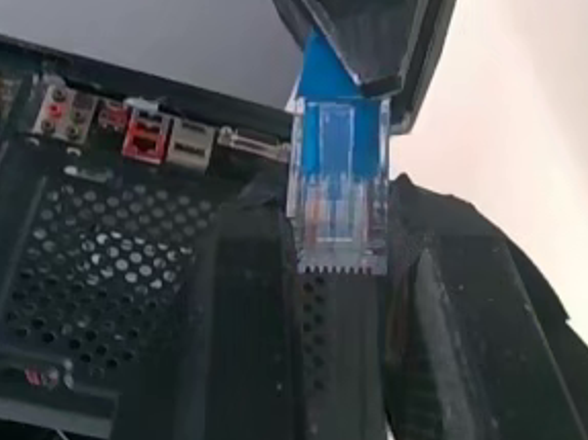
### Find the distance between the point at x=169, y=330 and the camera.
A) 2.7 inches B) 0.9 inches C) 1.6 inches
A) 2.7 inches

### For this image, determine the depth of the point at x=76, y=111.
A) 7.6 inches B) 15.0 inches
B) 15.0 inches

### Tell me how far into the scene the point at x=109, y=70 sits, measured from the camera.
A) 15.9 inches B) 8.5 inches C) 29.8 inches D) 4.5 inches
A) 15.9 inches

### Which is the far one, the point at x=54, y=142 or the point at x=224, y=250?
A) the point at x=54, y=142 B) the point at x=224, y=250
A) the point at x=54, y=142

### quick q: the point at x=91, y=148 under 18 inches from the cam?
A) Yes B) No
A) Yes

